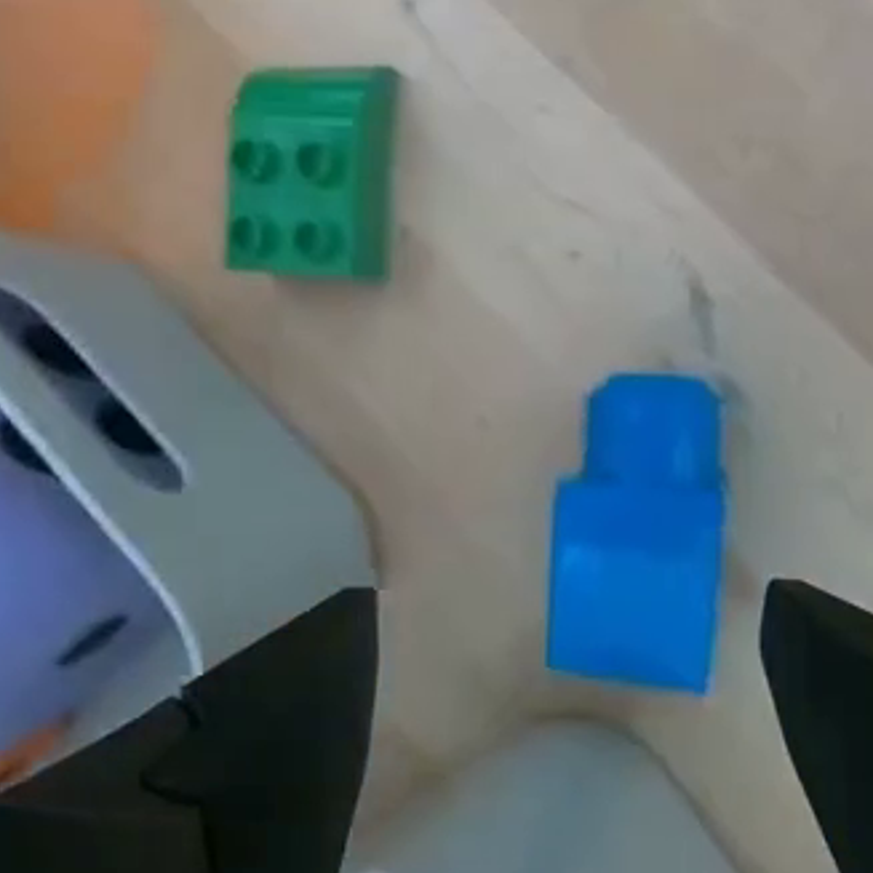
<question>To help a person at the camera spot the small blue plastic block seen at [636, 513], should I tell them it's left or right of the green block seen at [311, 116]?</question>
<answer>Right.</answer>
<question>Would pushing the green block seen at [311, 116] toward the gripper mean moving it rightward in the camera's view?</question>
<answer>Yes.</answer>
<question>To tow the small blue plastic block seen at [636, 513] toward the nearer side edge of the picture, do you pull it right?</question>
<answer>Yes.</answer>
